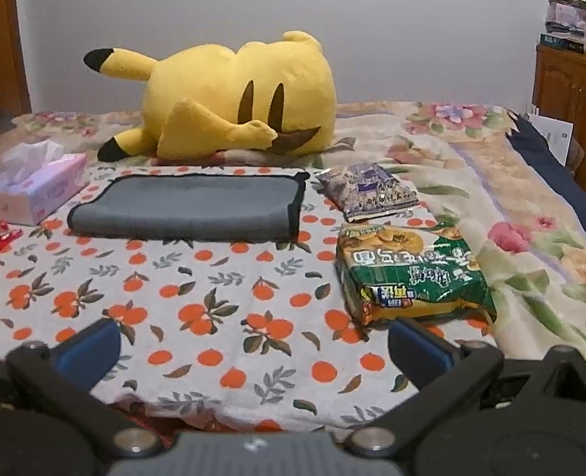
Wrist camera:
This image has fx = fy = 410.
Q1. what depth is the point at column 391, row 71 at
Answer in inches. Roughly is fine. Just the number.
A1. 66

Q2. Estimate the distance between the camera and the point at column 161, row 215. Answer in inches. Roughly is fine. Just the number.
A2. 19

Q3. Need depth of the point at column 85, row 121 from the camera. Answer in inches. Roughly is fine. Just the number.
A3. 40

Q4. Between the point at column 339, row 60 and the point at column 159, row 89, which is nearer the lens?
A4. point at column 159, row 89

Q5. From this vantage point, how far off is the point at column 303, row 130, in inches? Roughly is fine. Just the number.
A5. 29

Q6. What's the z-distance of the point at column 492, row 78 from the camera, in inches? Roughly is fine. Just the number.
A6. 64

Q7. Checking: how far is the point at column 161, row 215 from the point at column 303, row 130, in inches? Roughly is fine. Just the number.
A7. 14

